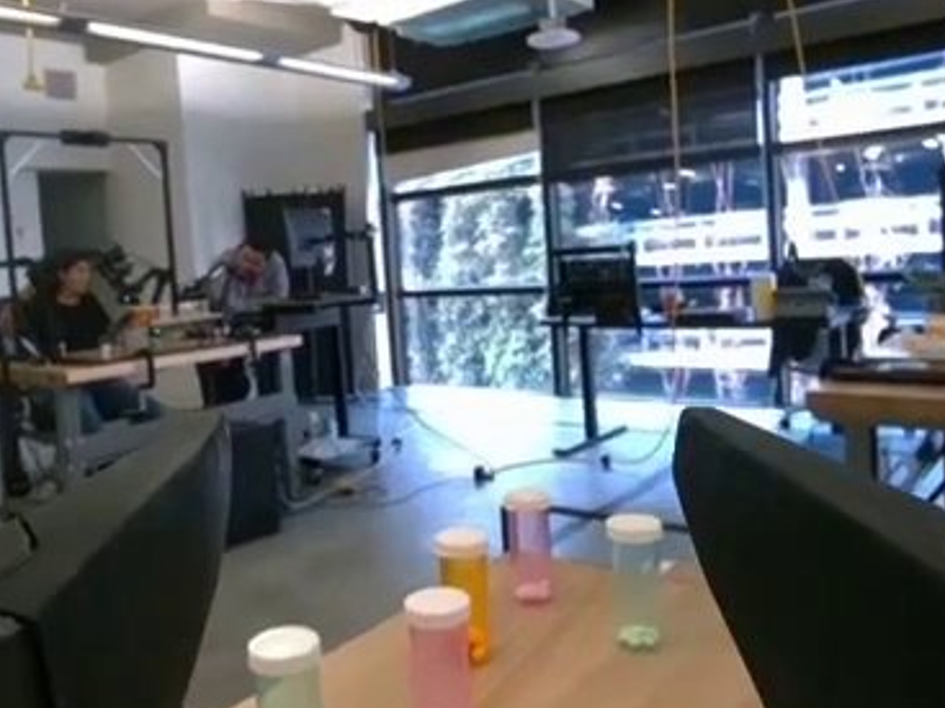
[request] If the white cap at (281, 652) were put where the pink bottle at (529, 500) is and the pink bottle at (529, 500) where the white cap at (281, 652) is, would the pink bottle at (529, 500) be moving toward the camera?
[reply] yes
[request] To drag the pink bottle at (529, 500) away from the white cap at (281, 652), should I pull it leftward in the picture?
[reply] no
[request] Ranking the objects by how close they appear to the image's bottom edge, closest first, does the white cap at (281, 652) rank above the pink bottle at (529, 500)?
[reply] yes
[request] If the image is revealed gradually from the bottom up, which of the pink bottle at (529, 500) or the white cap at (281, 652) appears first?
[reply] the white cap
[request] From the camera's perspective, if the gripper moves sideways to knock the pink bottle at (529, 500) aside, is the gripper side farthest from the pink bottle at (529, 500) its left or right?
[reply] left
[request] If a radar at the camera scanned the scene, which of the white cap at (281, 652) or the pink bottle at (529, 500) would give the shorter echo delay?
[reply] the white cap
